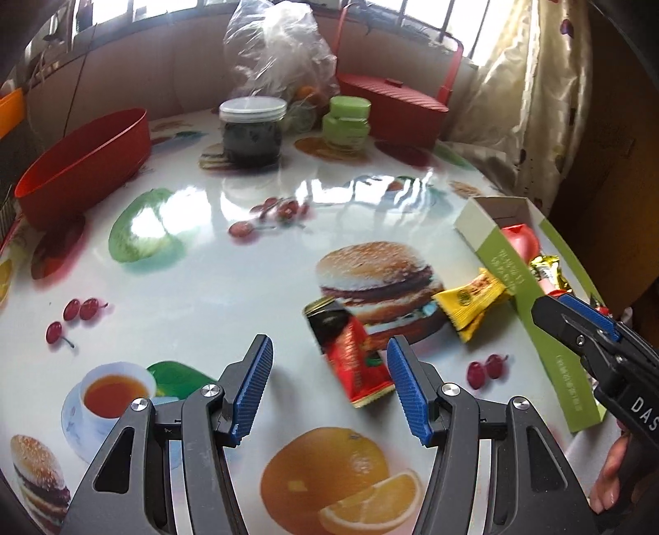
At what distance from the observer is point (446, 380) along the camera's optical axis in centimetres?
13.2

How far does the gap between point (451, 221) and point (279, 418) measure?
232 millimetres

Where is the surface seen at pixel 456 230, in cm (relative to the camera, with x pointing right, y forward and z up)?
(12.9, 22.5, 4.5)

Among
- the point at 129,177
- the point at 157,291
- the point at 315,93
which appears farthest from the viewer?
the point at 315,93

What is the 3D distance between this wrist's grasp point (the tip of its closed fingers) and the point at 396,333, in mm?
46

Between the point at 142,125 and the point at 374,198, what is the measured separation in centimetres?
28.2

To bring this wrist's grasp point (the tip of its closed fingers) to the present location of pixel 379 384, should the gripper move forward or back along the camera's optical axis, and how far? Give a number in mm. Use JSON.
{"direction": "back", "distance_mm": 18}

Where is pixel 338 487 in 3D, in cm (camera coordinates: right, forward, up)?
(0.5, 9.0, -10.2)

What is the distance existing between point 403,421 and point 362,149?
304 mm

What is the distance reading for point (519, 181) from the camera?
0.48 metres

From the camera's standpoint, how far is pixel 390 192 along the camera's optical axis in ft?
0.79

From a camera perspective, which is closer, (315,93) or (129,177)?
(129,177)

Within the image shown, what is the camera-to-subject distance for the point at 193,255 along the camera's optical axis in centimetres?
15.7

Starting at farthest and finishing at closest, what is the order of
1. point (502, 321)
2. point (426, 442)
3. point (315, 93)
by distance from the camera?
point (315, 93) > point (502, 321) > point (426, 442)

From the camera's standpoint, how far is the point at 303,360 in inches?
5.07

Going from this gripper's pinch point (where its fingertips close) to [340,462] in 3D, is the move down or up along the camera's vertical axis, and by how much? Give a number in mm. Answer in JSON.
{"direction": "down", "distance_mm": 56}

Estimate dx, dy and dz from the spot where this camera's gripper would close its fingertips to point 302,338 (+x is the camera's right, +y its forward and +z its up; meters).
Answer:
(-0.014, 0.006, 0.000)

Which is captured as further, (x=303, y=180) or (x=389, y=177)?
(x=389, y=177)

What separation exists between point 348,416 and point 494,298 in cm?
12.9

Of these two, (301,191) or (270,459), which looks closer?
(270,459)

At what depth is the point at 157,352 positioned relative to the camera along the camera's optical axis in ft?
0.37

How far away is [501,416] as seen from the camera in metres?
0.06

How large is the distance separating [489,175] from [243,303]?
25.74 inches

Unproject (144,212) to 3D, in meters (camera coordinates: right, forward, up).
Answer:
(-0.160, 0.174, 0.055)

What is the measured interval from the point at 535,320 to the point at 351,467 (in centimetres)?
12.7

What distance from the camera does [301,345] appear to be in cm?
13.4

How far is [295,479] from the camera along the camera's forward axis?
9.0 centimetres
